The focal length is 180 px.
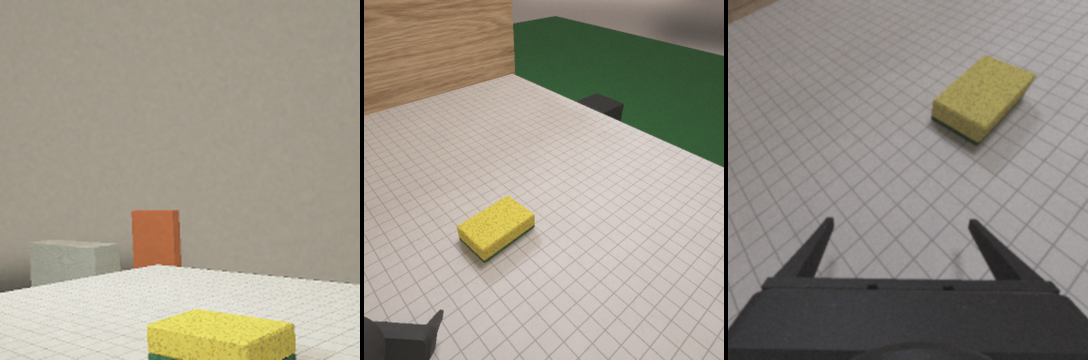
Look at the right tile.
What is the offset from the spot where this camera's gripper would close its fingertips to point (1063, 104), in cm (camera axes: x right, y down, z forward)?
(20.2, -13.0, 10.9)

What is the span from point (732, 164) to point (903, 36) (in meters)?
0.35

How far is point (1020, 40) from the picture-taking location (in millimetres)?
323

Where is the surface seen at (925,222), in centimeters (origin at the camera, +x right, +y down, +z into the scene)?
(1.7, 4.5, 19.2)

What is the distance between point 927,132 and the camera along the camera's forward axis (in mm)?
245

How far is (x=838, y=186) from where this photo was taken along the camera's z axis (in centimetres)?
21.1

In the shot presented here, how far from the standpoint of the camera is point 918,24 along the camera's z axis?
0.36 meters

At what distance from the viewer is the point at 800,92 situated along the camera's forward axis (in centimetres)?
28.7

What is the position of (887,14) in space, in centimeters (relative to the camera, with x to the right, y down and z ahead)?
(-4.6, -34.6, 38.6)

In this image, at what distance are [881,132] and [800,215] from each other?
0.467 ft

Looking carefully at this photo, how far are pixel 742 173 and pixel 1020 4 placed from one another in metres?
0.56

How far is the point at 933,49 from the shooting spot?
323 millimetres

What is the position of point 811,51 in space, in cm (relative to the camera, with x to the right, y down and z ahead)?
(-18.8, -24.8, 34.0)

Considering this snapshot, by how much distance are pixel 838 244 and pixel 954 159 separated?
6.29 inches

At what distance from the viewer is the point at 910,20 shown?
371mm

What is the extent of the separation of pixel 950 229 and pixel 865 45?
0.36 meters

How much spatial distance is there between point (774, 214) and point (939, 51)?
352 mm

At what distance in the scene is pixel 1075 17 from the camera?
34.6 cm

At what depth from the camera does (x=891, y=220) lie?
0.633 ft
